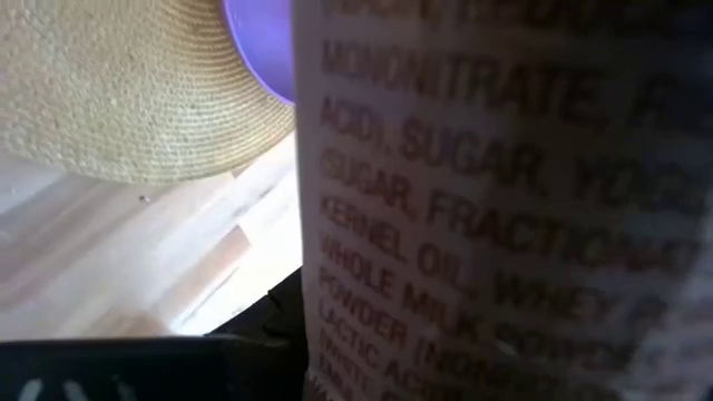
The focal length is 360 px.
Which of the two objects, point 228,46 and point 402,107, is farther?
point 228,46

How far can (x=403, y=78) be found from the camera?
0.049m

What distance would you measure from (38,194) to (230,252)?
0.562 feet

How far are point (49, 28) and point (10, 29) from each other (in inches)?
0.62

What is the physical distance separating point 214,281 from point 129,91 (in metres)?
0.196

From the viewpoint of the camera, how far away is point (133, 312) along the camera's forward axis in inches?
11.59

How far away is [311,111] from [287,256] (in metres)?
0.412

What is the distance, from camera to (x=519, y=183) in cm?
4.5

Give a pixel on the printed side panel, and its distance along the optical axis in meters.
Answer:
(468, 223), 0.049 meters

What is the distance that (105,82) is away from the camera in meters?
0.222

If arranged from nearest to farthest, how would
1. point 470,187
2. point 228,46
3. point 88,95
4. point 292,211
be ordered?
1. point 470,187
2. point 88,95
3. point 228,46
4. point 292,211

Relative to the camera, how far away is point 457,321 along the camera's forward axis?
54 mm

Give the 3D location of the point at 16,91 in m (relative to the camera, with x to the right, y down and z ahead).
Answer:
(-0.184, -0.058, 0.190)

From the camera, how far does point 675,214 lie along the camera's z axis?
4.2 cm

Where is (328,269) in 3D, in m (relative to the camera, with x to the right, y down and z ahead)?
(-0.006, 0.012, 0.064)

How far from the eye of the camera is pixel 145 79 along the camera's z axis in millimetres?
240

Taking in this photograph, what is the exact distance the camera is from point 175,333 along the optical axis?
13.37 inches

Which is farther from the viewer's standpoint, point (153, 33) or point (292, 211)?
point (292, 211)
